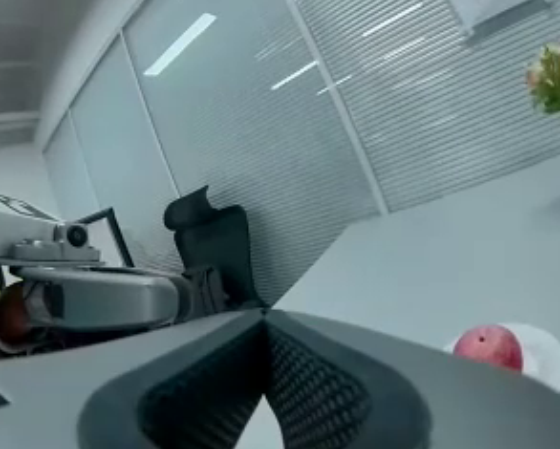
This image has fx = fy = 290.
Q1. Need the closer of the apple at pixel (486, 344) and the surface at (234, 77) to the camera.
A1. apple at pixel (486, 344)

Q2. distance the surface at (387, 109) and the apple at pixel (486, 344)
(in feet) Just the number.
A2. 3.1

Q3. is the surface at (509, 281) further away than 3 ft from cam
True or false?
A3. False.

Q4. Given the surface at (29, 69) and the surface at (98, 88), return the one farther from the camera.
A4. surface at (29, 69)

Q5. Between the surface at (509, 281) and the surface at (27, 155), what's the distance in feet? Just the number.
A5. 13.9

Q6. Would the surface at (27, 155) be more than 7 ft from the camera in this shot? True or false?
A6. True.

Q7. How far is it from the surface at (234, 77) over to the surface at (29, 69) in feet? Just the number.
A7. 10.5

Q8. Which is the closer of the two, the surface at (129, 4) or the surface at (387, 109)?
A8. surface at (387, 109)

